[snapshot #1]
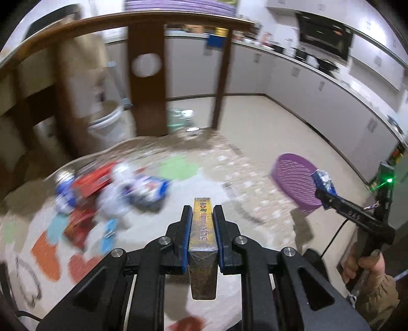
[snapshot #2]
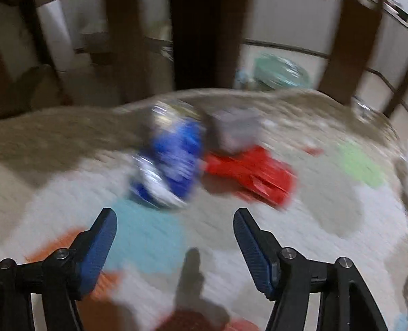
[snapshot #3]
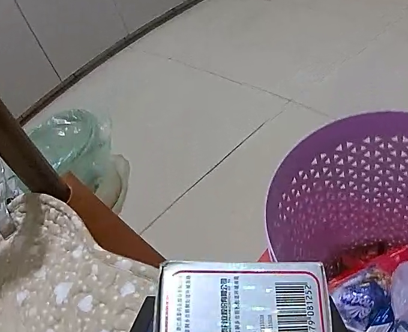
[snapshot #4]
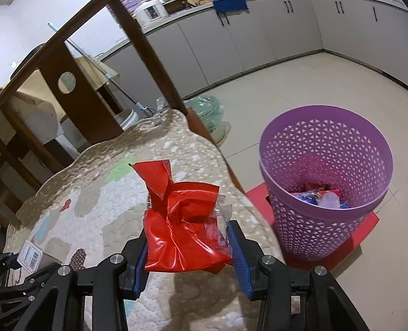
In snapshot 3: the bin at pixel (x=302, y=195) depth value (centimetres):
32
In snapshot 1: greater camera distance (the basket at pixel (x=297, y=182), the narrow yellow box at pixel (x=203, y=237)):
basket
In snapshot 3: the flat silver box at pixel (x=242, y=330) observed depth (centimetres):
8
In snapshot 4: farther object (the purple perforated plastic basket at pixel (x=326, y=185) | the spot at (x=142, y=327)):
purple perforated plastic basket at pixel (x=326, y=185)
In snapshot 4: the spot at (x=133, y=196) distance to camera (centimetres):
26
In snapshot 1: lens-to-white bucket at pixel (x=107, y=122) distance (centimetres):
69
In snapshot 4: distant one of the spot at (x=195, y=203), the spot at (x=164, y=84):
spot at (x=164, y=84)
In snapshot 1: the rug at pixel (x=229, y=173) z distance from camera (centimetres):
36
